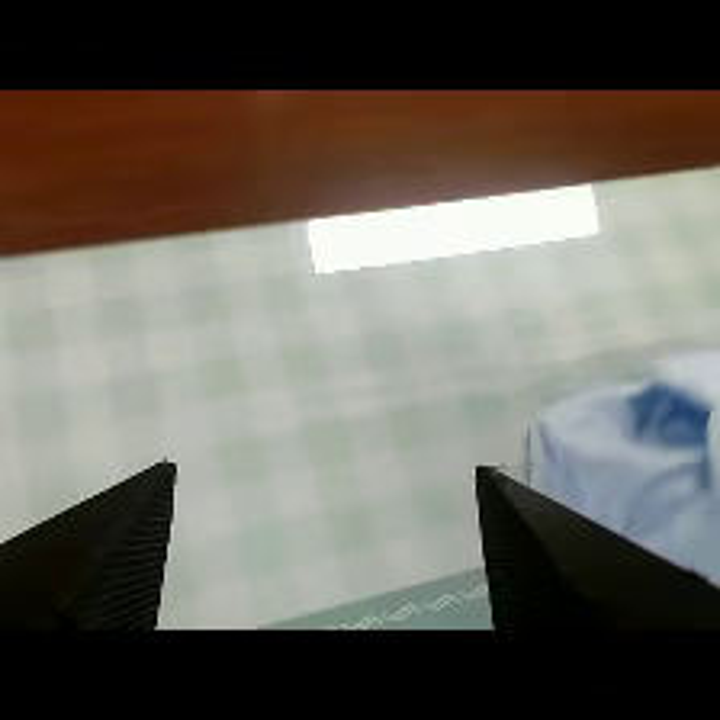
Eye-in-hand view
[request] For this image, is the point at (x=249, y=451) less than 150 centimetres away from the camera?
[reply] Yes.
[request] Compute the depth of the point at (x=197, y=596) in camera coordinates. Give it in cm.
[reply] 60.7 centimetres.
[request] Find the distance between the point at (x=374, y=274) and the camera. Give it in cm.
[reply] 76.3 centimetres.
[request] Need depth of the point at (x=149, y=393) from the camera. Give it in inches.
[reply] 26.4 inches.
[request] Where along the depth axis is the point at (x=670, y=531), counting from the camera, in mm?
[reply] 702 millimetres.
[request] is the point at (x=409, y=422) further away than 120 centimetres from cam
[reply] No.
